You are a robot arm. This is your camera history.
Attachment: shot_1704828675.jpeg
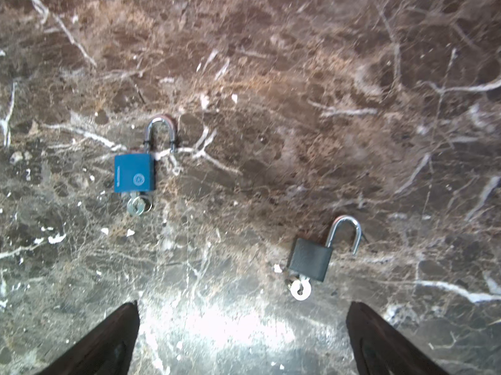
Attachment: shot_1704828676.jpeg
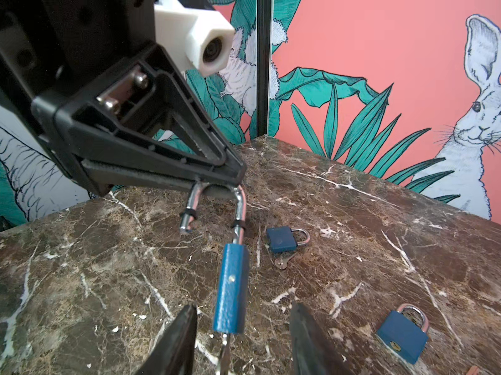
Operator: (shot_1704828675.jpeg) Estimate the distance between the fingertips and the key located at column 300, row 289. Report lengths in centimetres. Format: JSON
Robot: {"answer_cm": 10.4}
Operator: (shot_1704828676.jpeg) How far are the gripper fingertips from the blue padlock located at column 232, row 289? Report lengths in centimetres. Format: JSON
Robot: {"answer_cm": 1.3}
